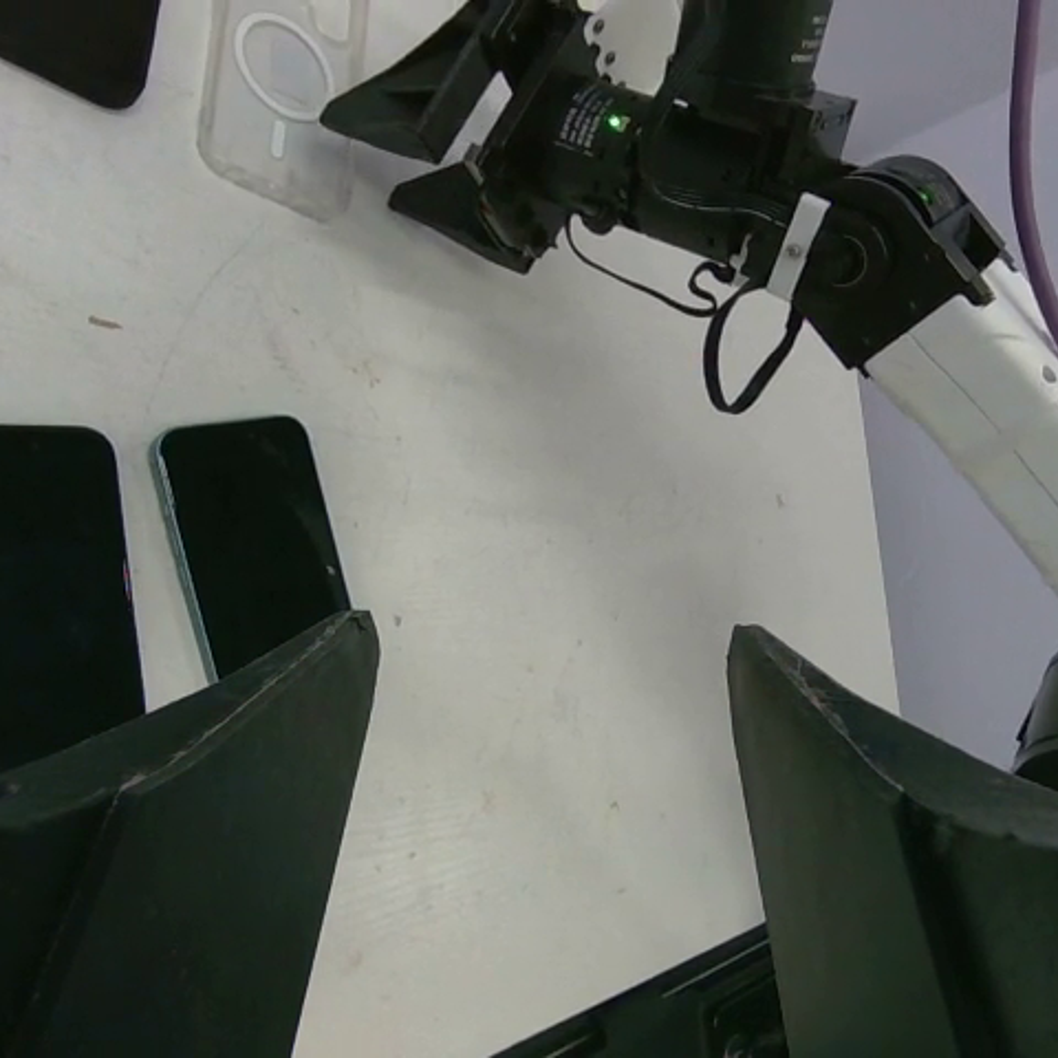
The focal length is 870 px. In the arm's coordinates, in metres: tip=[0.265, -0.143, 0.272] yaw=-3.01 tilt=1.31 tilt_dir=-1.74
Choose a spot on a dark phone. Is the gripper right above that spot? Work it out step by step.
Dark phone: at (89, 45)
Spot straight below the gripper: (64, 714)
Offset right in the picture ≈ -0.039 m, ignoring height (the point only appears right of the landing spot because of the viewpoint)
Offset up in the picture ≈ 0.275 m
Picture right, in the arm's axes = (cos(yaw), sin(yaw)) = (cos(-3.01), sin(-3.01)) = (-0.991, -0.131)
Picture up, in the arm's axes = (-sin(yaw), cos(yaw)) = (0.131, -0.991)
Move = offset right × picture right + offset up × picture up = -0.039 × (-0.991, -0.131) + 0.275 × (0.131, -0.991) = (0.075, -0.267) m
Goal = tip + move = (0.265, -0.143) + (0.075, -0.267) = (0.340, -0.410) m
Length of the move = √(0.075² + (-0.267)²) = 0.277 m
Lined up (within 0.02 m)? 0.277 ≥ 0.02, so no
